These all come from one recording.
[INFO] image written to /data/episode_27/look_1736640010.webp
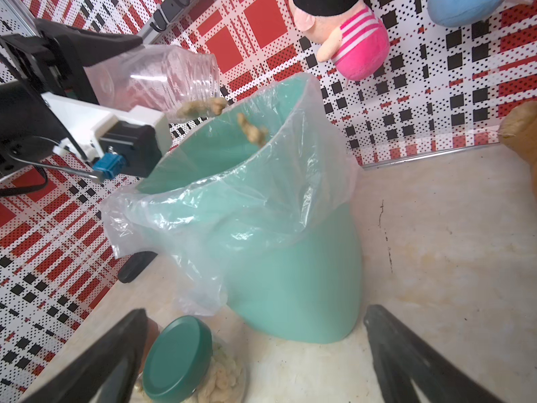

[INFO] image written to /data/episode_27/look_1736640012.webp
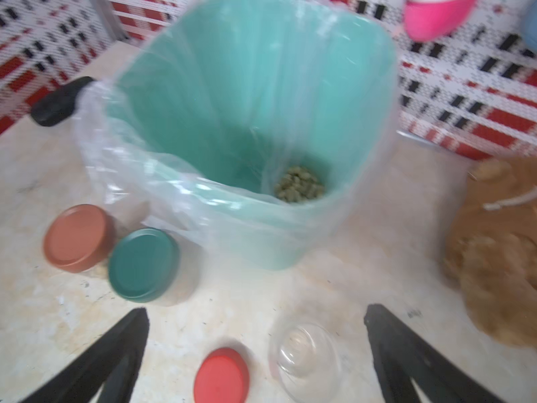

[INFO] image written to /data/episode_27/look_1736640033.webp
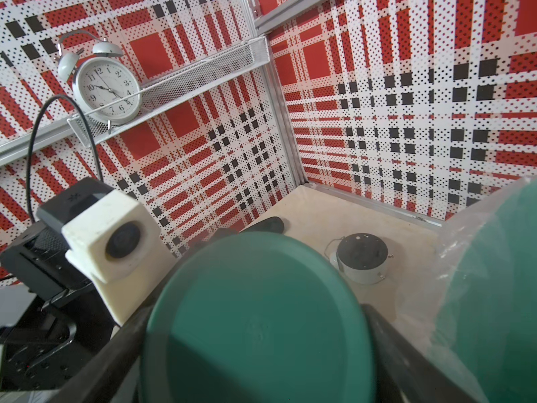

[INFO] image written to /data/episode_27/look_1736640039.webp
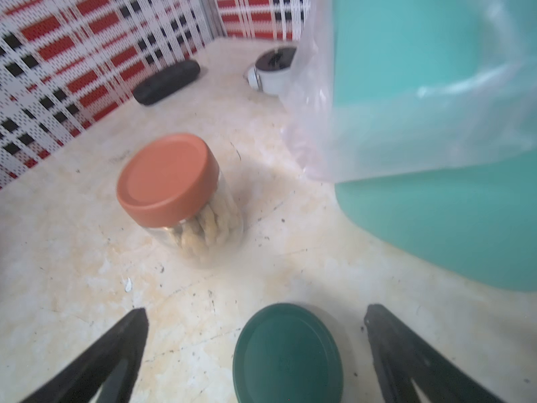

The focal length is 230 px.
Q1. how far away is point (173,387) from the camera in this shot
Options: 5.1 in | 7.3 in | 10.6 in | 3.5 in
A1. 7.3 in

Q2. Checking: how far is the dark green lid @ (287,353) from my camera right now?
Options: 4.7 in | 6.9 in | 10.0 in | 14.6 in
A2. 6.9 in

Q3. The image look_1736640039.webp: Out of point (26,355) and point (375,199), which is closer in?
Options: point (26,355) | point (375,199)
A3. point (375,199)

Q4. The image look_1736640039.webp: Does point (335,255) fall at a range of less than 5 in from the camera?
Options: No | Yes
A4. No

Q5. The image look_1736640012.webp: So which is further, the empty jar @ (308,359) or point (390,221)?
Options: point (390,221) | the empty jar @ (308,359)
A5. point (390,221)

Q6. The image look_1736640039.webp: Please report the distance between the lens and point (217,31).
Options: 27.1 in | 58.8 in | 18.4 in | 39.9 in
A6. 27.1 in

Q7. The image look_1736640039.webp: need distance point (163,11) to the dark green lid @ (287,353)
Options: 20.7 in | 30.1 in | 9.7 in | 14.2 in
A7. 30.1 in

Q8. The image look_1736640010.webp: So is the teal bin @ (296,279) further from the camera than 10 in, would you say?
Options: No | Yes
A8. No

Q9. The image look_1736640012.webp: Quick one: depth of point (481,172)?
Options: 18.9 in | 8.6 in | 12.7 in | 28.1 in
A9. 12.7 in

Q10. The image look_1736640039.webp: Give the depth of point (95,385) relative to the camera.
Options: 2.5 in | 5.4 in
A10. 2.5 in

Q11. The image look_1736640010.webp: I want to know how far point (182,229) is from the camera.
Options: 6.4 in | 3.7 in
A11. 6.4 in

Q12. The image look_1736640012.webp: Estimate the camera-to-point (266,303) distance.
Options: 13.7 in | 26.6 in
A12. 13.7 in

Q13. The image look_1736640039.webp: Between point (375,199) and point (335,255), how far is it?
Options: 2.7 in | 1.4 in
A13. 2.7 in

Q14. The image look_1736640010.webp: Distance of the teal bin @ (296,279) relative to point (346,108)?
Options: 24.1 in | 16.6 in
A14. 16.6 in

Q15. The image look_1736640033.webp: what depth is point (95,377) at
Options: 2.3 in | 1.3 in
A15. 2.3 in

